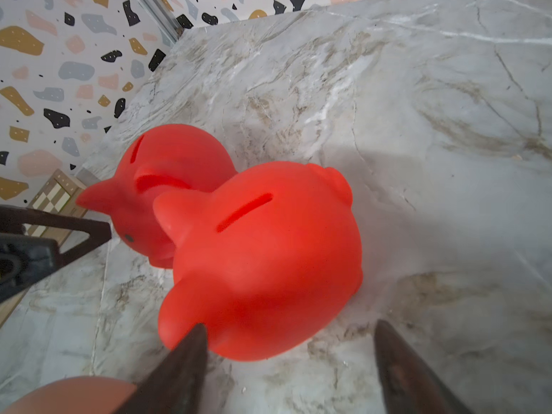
What is the remaining forward travel for the fingers to reach the peach piggy bank at (72, 394)? Around 2.1 centimeters.
To get the tool pointing straight at the peach piggy bank at (72, 394), which way do I go and by how much? Left by 14.1 centimeters / down by 8.6 centimeters.
